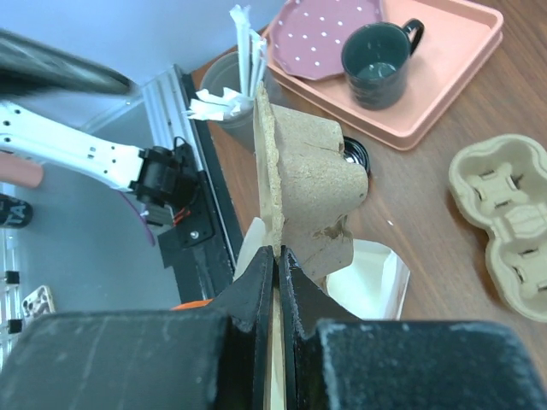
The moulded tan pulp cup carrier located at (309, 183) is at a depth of 148 mm.
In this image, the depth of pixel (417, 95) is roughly 504 mm.
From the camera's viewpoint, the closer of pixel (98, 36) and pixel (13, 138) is pixel (13, 138).
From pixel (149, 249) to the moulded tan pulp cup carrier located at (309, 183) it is 559 mm.
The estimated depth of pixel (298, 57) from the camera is 580 mm.
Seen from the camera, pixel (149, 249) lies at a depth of 636 mm.
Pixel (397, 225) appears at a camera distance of 490 mm.
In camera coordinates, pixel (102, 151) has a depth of 446 mm.
